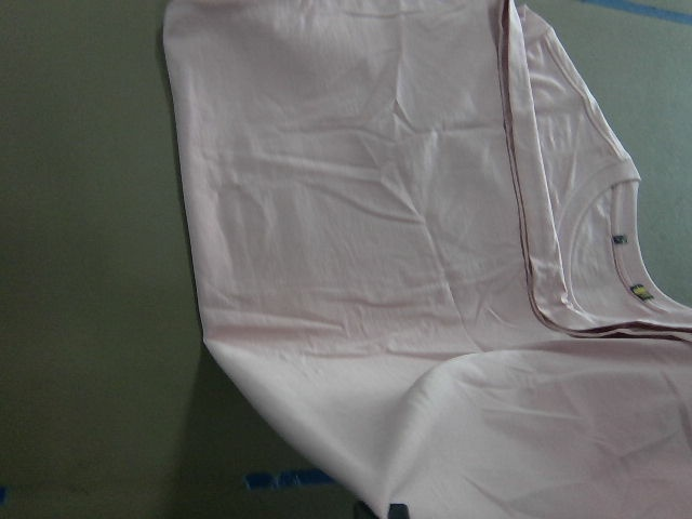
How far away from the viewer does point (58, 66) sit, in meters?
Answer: 0.341
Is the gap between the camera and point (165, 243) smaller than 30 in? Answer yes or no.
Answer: Yes
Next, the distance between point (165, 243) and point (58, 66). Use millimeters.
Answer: 140
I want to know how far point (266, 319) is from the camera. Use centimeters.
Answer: 36.0
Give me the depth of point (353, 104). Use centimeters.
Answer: 39.0
